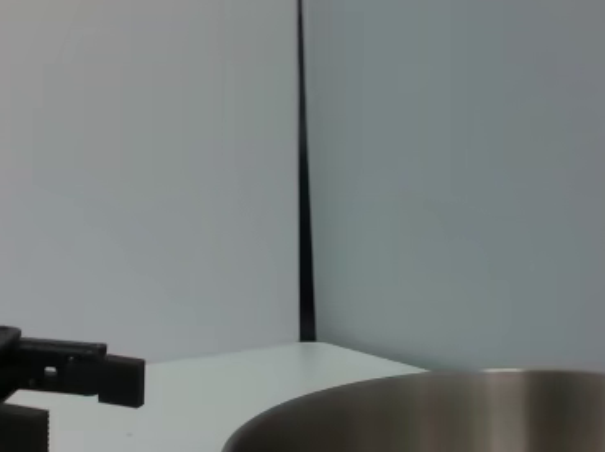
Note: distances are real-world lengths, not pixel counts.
The straight-line distance between the spot at (350, 92) and the spot at (561, 154) is 0.275m.
The distance from the camera to the spot at (350, 92) minus the distance to the spot at (473, 154) comes out to 0.141m.
Checking the spot at (356, 303) against the spot at (561, 154), the one with less depth is the spot at (561, 154).
Of the spot at (445, 180) and the spot at (243, 323), the camera is farther from the spot at (243, 323).
The distance of the spot at (243, 323) from the spot at (473, 154) is about 0.316m.
The photo places the spot at (346, 248) at a depth of 0.982m.
